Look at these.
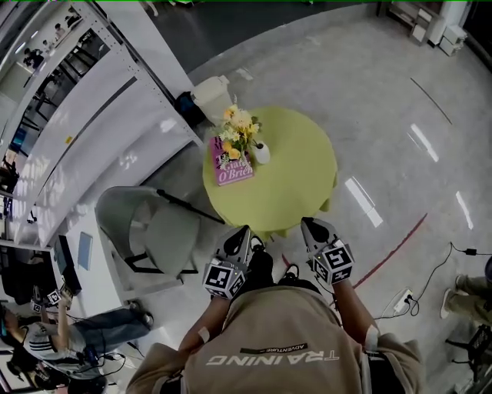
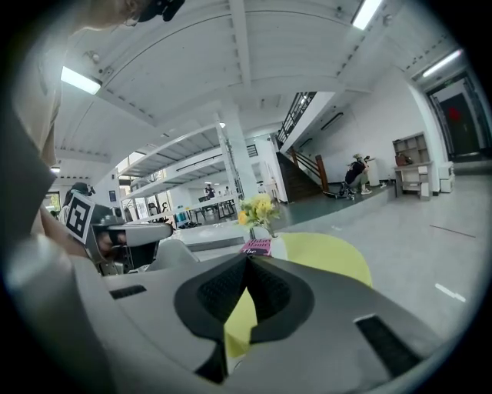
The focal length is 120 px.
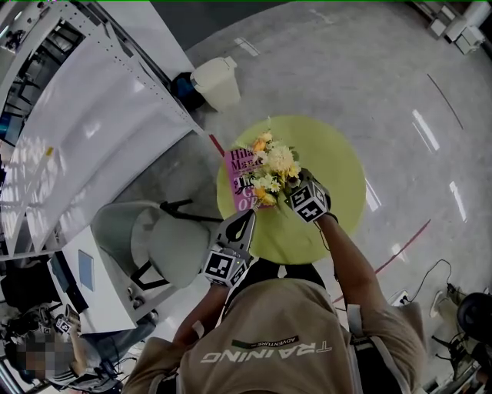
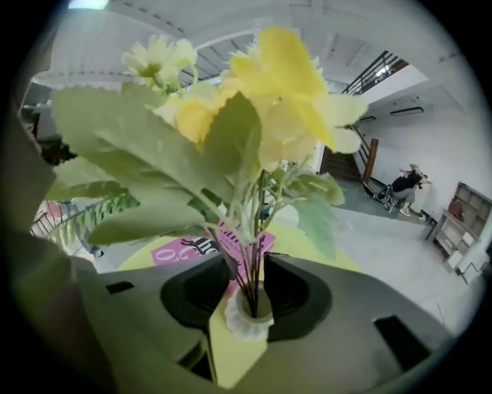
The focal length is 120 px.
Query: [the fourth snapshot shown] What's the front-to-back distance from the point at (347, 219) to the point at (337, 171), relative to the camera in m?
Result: 1.5 meters
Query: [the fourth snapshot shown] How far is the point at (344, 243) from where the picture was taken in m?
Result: 1.2 meters
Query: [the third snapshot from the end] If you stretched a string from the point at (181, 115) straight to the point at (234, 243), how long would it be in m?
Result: 2.6 meters
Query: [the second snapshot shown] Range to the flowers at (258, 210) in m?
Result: 0.4 meters
